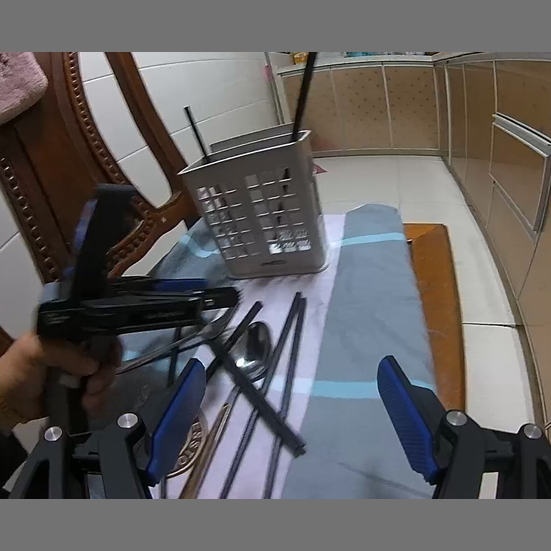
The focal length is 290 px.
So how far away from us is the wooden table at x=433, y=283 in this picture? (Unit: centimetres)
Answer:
28.0
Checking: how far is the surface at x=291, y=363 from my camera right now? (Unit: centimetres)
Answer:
24.5
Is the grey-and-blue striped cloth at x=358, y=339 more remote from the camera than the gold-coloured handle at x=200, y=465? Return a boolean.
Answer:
True
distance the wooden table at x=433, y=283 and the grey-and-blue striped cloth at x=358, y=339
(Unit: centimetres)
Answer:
11.5
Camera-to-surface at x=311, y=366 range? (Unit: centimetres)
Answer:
23.9
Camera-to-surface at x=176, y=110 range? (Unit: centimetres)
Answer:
96.5
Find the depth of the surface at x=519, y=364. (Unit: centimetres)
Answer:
52.6
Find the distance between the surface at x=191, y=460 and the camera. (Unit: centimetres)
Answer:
19.0
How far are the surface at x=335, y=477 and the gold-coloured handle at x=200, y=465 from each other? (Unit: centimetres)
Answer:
10.6
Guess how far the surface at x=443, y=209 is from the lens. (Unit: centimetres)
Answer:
120.3
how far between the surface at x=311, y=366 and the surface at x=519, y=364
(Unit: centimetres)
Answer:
69.2
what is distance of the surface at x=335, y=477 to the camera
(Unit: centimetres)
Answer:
15.1
